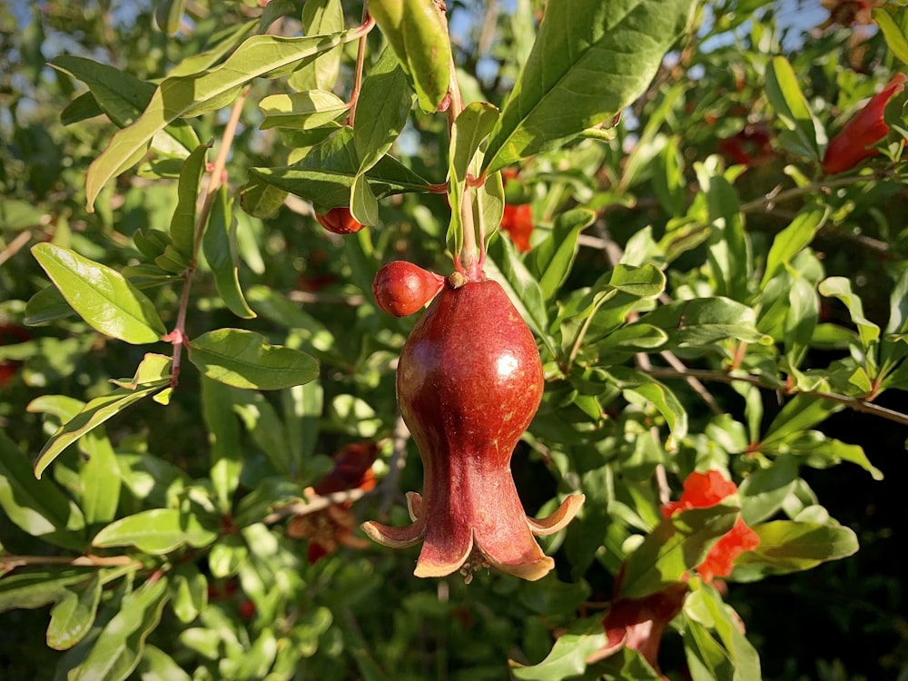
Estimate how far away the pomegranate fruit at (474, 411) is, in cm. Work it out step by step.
Edges: (495, 282), (497, 569)
True size ≈ 5.6 cm
Size in the image = √((497 − 495)² + (569 − 282)²) = 287 px
Focal length ≈ 670 px
Depth = focal length × true size ÷ size in the image = 670 × 5.6 ÷ 287 = 13.1 cm
